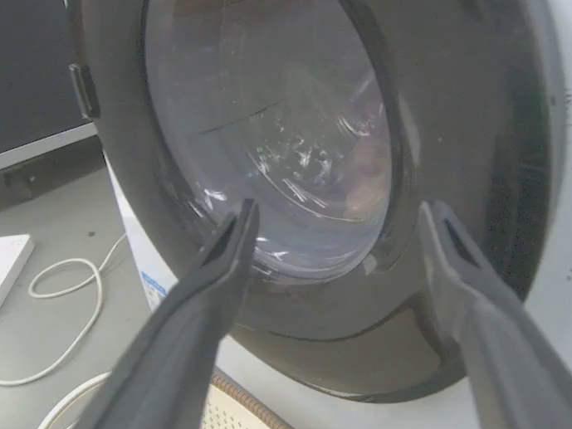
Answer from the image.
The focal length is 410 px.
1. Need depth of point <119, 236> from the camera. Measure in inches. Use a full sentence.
Point <119, 236> is at a depth of 40.8 inches.
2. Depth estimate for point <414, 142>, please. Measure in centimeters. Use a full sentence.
From the lens, point <414, 142> is about 21.4 centimeters away.
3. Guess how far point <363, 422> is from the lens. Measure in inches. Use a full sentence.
In camera coordinates, point <363, 422> has a depth of 17.9 inches.
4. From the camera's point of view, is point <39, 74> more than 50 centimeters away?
Yes
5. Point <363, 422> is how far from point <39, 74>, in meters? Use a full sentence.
The estimated distance from point <363, 422> to point <39, 74> is 1.074 meters.
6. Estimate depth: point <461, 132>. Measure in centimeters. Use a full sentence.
Point <461, 132> sits 18.8 centimeters from the camera.
